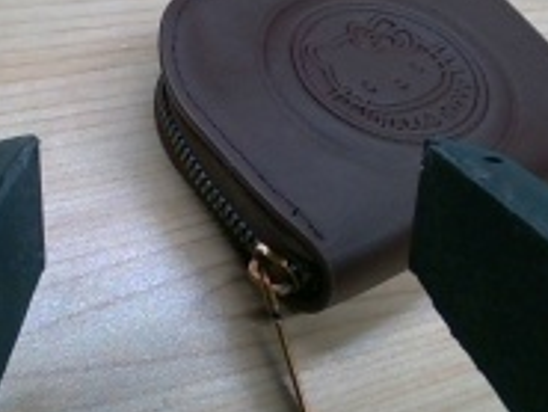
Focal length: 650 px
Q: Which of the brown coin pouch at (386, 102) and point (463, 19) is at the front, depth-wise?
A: The brown coin pouch at (386, 102)
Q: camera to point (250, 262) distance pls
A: 15.0 cm
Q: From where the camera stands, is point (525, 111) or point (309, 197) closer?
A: Point (309, 197)
